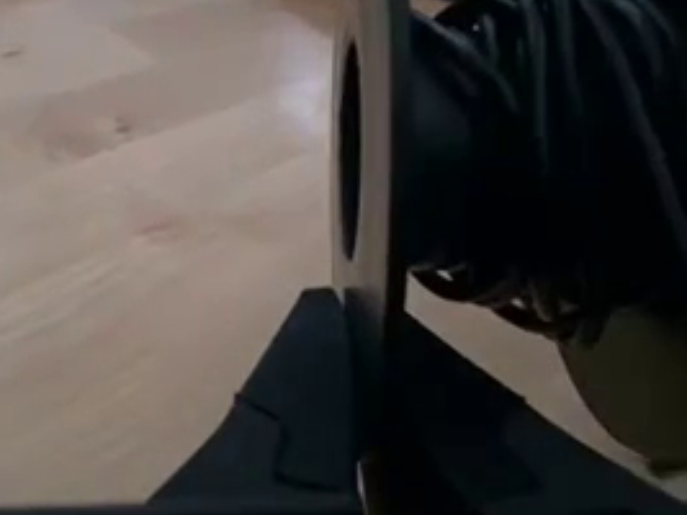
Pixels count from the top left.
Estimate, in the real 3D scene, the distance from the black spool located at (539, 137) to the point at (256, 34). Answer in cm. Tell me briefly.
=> Looks like 34.5 cm.
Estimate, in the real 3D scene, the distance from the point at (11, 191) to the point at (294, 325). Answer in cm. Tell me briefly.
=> Looks like 21.2 cm.
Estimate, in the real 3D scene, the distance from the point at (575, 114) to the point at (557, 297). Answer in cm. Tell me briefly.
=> Looks like 2.5 cm.
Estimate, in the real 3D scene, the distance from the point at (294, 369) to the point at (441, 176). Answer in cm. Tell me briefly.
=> Looks like 3.4 cm.
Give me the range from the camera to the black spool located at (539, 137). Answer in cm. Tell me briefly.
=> 10.6 cm from the camera.
